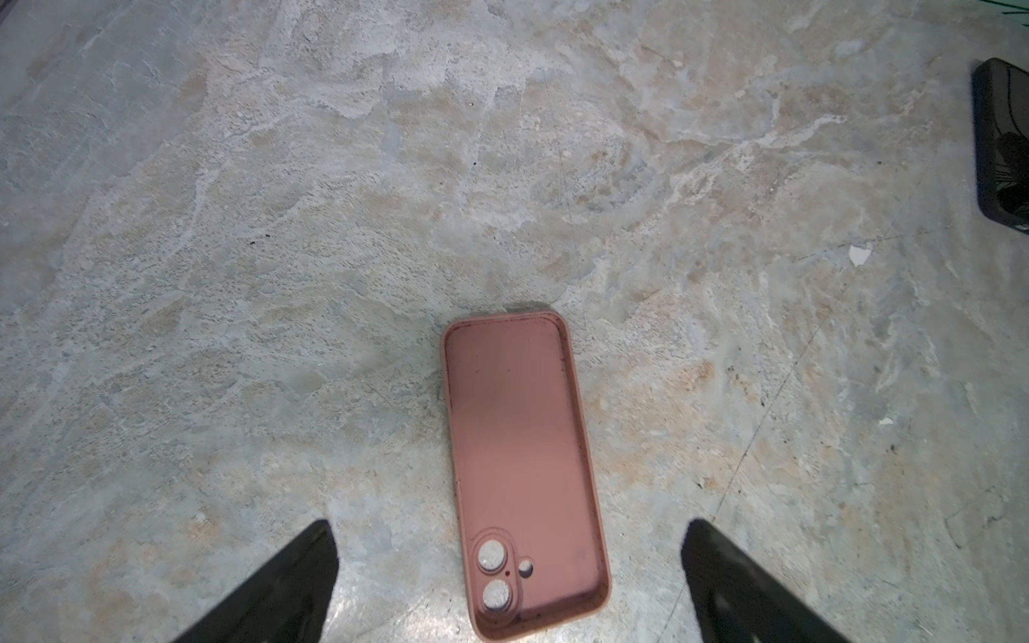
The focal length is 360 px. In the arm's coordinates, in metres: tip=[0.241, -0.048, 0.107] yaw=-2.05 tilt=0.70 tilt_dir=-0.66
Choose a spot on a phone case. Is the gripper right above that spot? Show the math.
Phone case: at (523, 470)
Going straight down, the gripper lands at: (474, 479)
Error right in the picture ≈ 0.026 m
Error up in the picture ≈ 0.004 m
Picture right, in the arm's axes = (cos(yaw), sin(yaw)) = (cos(-2.05), sin(-2.05)) = (-0.461, -0.887)
Picture up, in the arm's axes = (-sin(yaw), cos(yaw)) = (0.887, -0.461)
Move = error right × picture right + error up × picture up = 0.026 × (-0.461, -0.887) + 0.004 × (0.887, -0.461) = (-0.008, -0.025) m
New position = tip + move = (0.241, -0.048) + (-0.008, -0.025) = (0.233, -0.073) m
Length of the move = √((-0.008)² + (-0.025)²) = 0.026 m
Lined up (within 0.02 m)? 0.026 ≥ 0.02, so no
